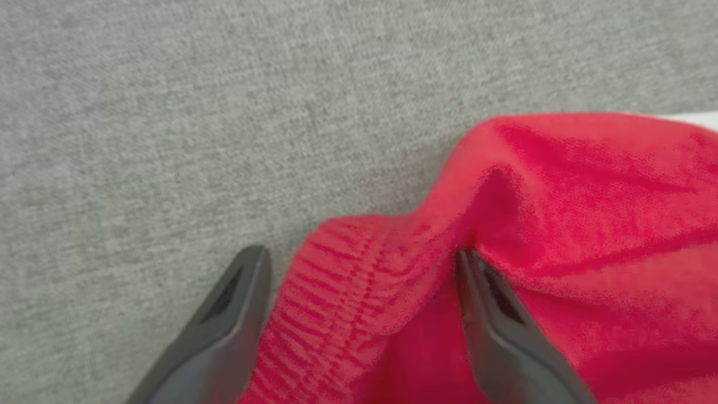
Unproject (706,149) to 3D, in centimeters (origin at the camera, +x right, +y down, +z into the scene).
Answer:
(8.1, -1.2, 11.0)

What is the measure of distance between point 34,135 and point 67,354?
47 millimetres

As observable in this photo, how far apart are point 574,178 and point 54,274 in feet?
0.374

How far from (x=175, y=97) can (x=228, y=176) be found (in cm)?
2.2

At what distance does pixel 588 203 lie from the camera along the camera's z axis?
107mm

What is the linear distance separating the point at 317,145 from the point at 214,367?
0.054 meters

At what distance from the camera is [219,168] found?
0.334 ft

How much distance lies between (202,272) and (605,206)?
3.58 inches

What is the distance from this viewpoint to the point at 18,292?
8.9 cm

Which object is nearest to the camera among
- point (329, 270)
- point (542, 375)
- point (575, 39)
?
point (542, 375)

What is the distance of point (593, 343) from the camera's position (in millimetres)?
98

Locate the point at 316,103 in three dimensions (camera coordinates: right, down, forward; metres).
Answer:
(-0.010, -0.022, 0.109)

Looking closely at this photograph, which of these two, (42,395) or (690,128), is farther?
(690,128)

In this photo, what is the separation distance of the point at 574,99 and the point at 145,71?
10.2 centimetres

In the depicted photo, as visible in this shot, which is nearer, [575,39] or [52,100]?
[52,100]

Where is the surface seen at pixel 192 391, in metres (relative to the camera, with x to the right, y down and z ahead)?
(-0.024, 0.028, 0.066)

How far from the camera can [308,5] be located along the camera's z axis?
116 millimetres

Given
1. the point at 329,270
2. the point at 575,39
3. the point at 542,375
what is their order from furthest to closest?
the point at 575,39 → the point at 329,270 → the point at 542,375

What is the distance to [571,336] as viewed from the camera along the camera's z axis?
9.8 cm

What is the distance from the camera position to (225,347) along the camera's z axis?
7.4 centimetres

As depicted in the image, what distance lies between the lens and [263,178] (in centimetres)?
10.3

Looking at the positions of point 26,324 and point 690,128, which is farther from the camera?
point 690,128

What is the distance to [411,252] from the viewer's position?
9.2cm
